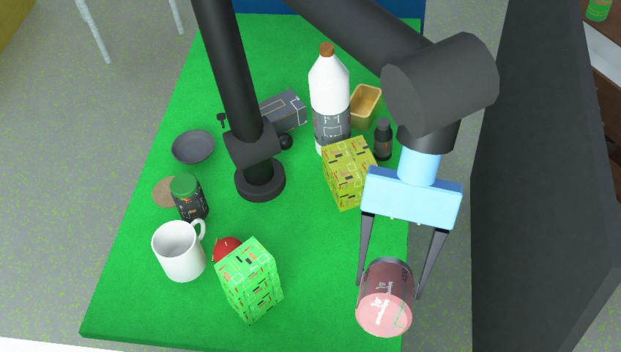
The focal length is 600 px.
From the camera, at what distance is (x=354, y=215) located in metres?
1.348

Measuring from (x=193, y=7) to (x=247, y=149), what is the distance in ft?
1.063

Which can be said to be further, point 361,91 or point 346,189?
point 361,91

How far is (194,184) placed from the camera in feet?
4.237

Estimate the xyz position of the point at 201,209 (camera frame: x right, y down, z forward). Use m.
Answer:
(-0.242, 0.074, 1.336)

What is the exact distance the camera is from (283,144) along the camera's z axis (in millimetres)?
1448

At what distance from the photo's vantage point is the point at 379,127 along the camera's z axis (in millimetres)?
1354

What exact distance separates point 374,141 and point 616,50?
1.053m

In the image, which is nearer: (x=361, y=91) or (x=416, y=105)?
(x=416, y=105)

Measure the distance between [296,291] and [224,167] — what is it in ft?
1.252

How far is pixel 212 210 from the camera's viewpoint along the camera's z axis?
1.387m

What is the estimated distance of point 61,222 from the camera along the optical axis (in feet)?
7.685

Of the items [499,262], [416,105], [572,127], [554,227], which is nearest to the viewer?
[416,105]

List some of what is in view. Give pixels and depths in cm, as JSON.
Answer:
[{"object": "jar", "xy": [386, 298], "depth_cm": 77.8}, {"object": "bin", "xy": [365, 106], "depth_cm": 154.3}, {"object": "box", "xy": [250, 280], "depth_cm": 109.7}]

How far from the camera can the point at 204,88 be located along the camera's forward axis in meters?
1.635

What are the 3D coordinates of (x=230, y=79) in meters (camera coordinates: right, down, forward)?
(-0.152, -0.183, 1.147)

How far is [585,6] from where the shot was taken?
2013mm

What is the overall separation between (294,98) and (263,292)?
1.757 feet
